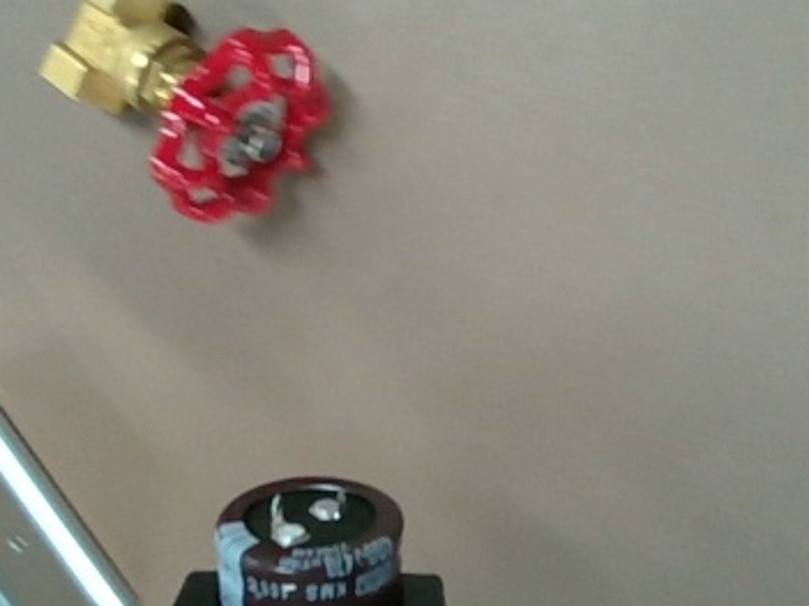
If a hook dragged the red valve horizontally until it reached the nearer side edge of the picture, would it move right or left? left
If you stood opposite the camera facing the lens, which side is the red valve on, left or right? right
